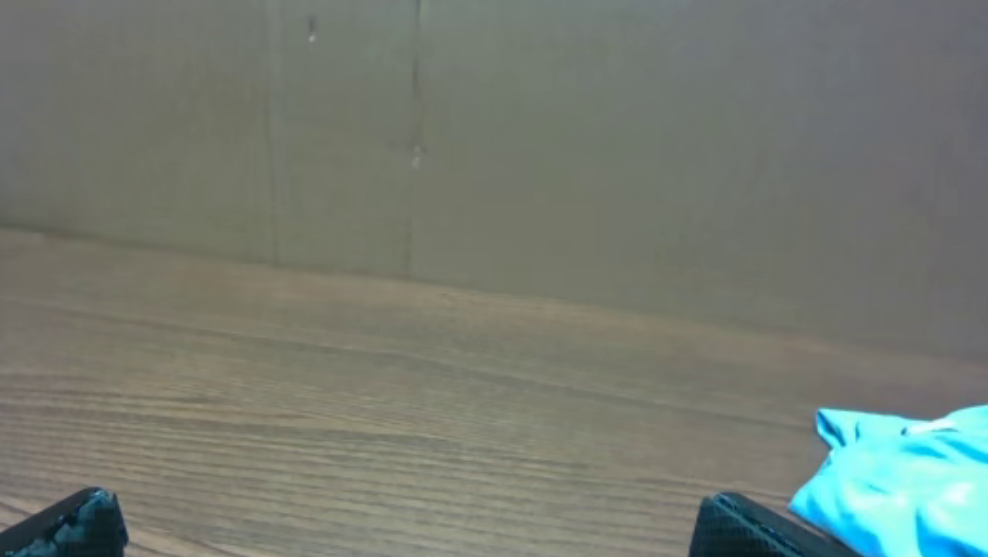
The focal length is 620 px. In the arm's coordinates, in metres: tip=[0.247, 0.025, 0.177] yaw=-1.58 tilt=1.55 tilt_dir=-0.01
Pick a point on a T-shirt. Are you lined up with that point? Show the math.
T-shirt: at (928, 495)
Where the gripper would land if lowered vertically: below the image
Gap right in the image ≈ 0.291 m
Gap up in the image ≈ 0.185 m
Image right, in the arm's axes = (cos(yaw), sin(yaw)) = (cos(-1.58), sin(-1.58)) = (-0.009, -1.000)
Image up, in the arm's axes = (-sin(yaw), cos(yaw)) = (1.000, -0.009)
Move = gap right × image right + gap up × image up = 0.291 × (-0.009, -1.000) + 0.185 × (1.000, -0.009) = (0.182, -0.293) m
Target = tip + move = (0.247, 0.025) + (0.182, -0.293) = (0.429, -0.268) m
Length of the move = √(0.182² + (-0.293)²) = 0.345 m
Lined up (within 0.02 m)? 0.345 ≥ 0.02, so no
